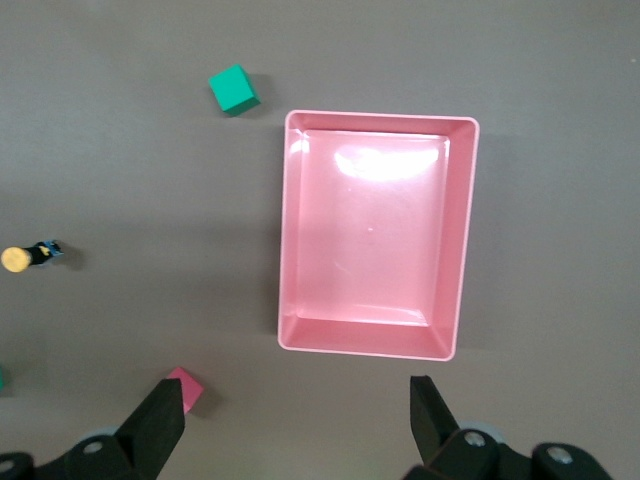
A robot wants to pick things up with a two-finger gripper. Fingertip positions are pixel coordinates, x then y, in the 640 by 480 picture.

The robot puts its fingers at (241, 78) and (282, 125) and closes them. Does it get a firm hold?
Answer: No

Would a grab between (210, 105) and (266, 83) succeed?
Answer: Yes

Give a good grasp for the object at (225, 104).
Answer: [[216, 103], [259, 81]]

